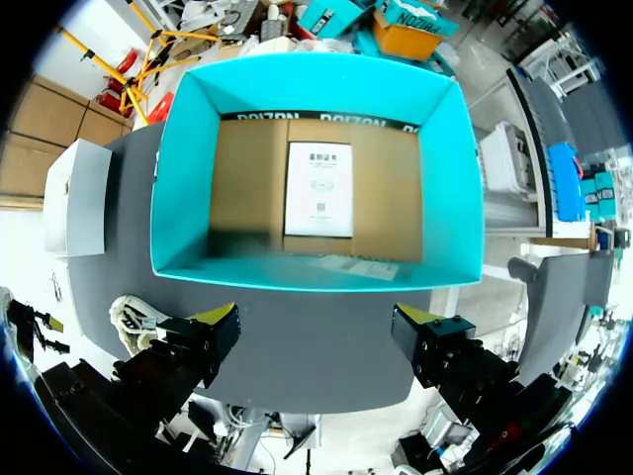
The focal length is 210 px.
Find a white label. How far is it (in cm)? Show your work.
Location: (318, 189)
Edges: (286, 188), (352, 191)
Apparent size = sqrt((352 - 286)**2 + (191 - 188)**2) = 66 px
Real size ~ 11.2 cm
Depth = focal length * real size / apparent size = 210 * 11.2 / 66 = 35.6 cm
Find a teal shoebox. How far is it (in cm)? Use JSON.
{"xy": [179, 178], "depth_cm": 23.6}
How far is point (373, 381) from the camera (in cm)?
35.6
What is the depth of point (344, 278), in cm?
22.4
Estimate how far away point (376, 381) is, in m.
0.36
